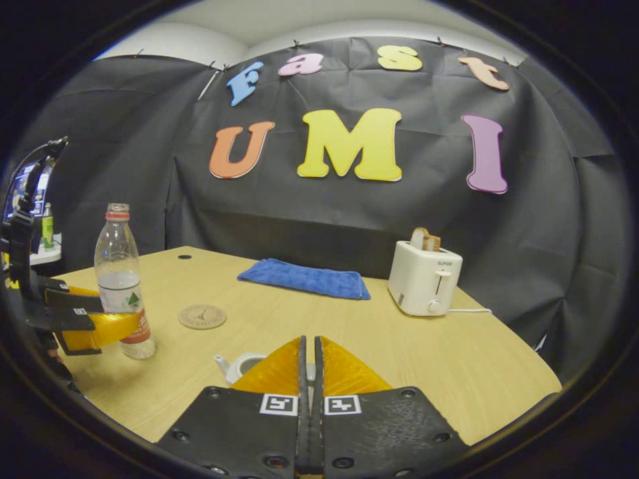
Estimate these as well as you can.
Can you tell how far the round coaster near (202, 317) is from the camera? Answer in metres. about 0.337m
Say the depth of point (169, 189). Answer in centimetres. about 108.0cm
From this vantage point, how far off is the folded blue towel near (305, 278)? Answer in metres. about 0.609m
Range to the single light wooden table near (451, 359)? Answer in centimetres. about 26.2cm
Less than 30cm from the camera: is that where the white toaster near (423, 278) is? nope
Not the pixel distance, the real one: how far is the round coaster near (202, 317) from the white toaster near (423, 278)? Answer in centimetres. about 46.0cm
